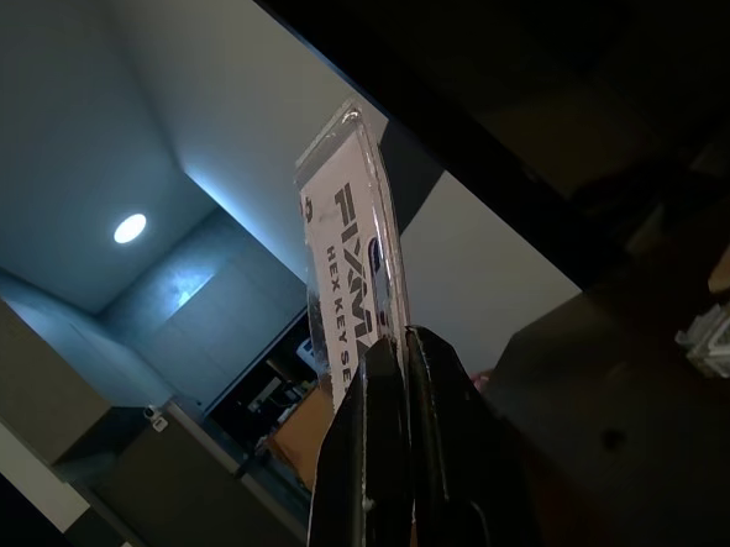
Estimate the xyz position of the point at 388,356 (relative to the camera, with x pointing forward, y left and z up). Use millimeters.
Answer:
(97, -4, -16)

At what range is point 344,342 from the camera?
0.14 metres

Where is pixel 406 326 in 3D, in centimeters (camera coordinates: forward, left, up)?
(11.0, -0.9, -1.2)

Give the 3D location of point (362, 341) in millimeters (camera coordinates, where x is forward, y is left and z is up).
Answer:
(133, 1, -18)

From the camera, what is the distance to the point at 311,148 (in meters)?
0.17

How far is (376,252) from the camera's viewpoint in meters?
0.13

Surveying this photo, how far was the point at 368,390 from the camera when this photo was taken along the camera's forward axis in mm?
86

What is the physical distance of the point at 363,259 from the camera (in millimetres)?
134

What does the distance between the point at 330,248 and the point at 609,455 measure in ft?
1.27

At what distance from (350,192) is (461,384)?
7.5 centimetres

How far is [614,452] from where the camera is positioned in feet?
1.39

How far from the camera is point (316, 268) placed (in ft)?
0.53

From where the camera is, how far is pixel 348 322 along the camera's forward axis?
14.1 cm

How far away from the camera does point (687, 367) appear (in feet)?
1.40

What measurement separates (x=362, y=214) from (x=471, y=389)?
6.5cm

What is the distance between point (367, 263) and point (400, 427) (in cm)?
6.1
